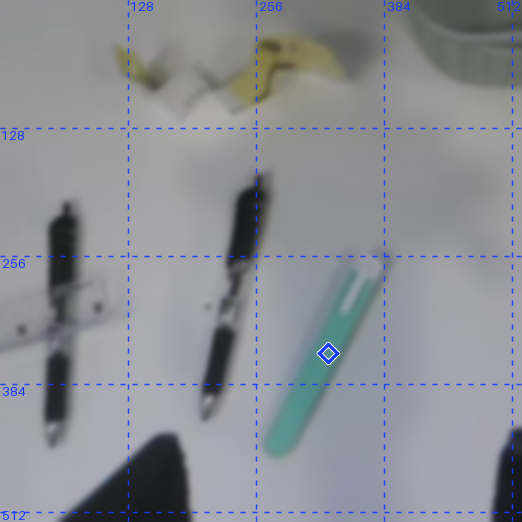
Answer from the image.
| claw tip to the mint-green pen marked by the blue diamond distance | 26 cm |
